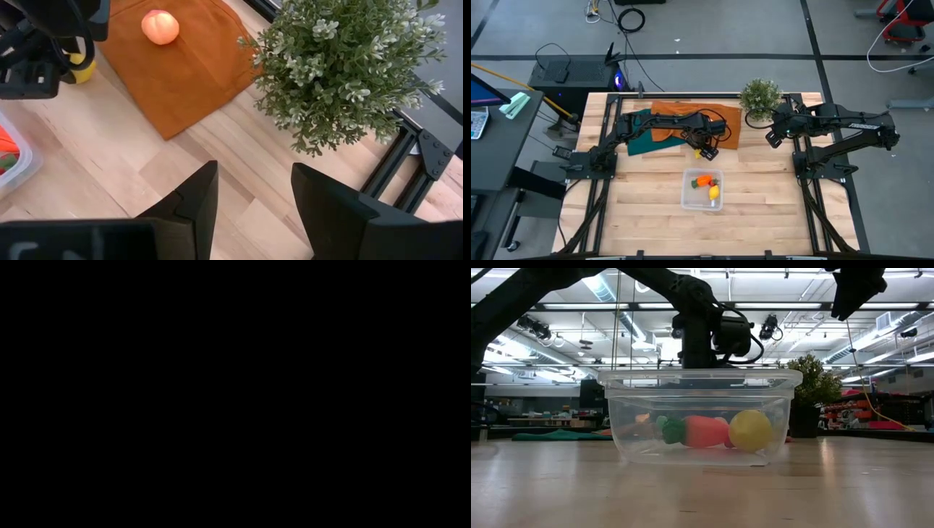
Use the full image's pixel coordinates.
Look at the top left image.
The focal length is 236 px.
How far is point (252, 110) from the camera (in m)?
0.384
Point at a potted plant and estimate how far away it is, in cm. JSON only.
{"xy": [347, 65], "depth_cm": 20.8}
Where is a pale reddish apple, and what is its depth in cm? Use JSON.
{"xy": [160, 26], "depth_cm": 35.4}
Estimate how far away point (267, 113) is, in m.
0.278
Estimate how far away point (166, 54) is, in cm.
38.5
